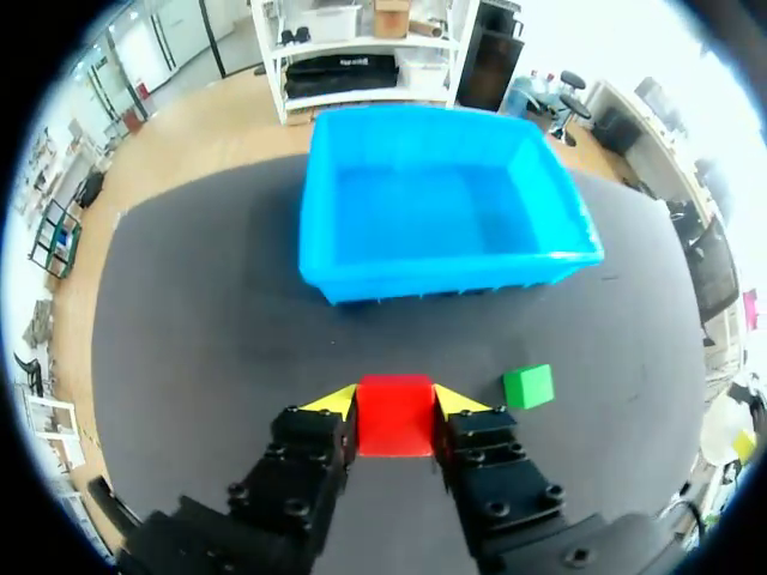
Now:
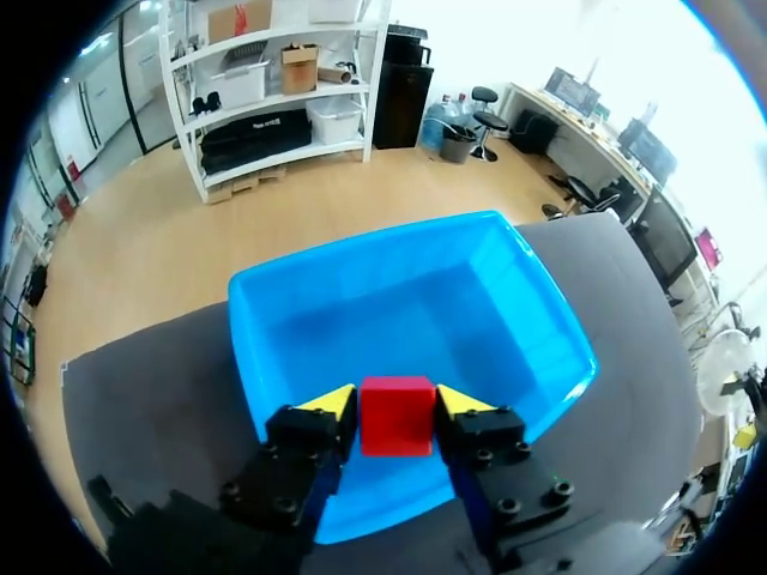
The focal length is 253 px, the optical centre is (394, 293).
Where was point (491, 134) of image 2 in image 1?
[575, 121]
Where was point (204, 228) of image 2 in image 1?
[279, 144]
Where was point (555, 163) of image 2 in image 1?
[632, 168]
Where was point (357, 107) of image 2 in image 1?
[445, 62]
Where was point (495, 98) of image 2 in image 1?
[583, 86]
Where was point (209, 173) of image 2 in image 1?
[291, 97]
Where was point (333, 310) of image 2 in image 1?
[391, 170]
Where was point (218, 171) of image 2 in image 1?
[301, 97]
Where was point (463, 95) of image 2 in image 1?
[551, 75]
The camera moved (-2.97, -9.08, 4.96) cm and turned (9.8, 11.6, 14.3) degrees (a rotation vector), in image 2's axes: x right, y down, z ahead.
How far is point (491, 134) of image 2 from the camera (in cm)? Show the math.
In image 1: (575, 121)
Lens distortion: too large to triangulate
Depth by eye ≈ 210.8 cm
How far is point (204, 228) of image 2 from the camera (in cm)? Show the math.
In image 1: (279, 144)
Lens distortion: too large to triangulate
Depth by eye ≈ 108.5 cm
